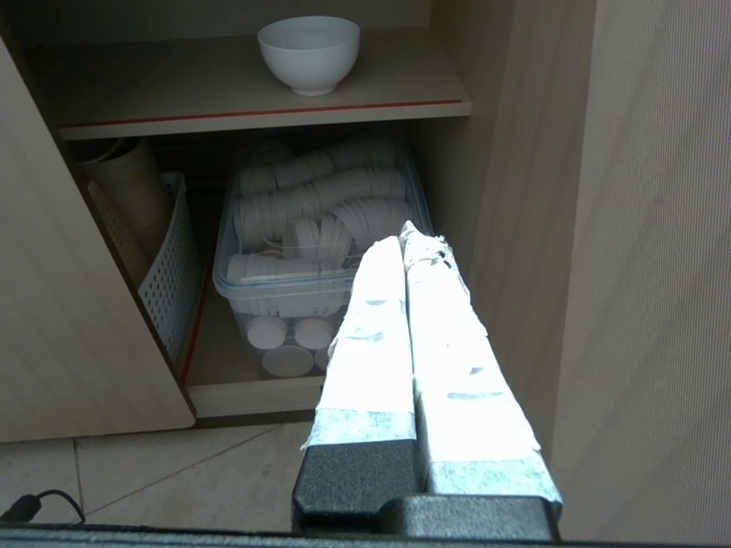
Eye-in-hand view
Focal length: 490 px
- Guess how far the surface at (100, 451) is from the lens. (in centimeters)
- 78.5 centimeters
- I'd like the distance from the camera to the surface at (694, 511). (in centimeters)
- 26.9 centimeters
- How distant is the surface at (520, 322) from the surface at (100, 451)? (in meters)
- 0.700 meters
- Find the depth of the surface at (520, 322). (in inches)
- 18.3 inches
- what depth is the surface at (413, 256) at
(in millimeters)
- 119 millimeters
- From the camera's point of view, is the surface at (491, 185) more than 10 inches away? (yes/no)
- Yes
